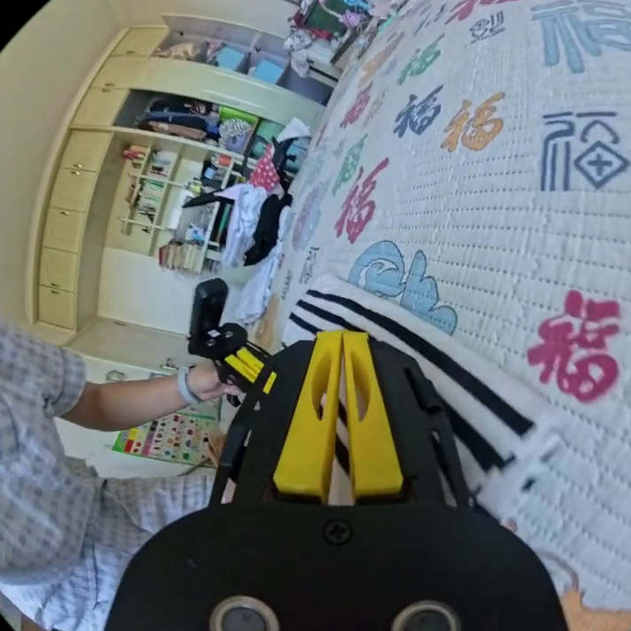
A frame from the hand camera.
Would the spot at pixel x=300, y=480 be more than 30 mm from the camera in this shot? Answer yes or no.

Yes

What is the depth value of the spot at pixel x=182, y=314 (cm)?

Depth: 277.0 cm.

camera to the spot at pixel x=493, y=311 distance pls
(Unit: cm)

Somewhere near 10.7 cm.

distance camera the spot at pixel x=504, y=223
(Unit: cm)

10.8 cm or so.

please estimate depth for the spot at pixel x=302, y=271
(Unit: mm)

That's 438 mm.

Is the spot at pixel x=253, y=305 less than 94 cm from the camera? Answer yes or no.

Yes

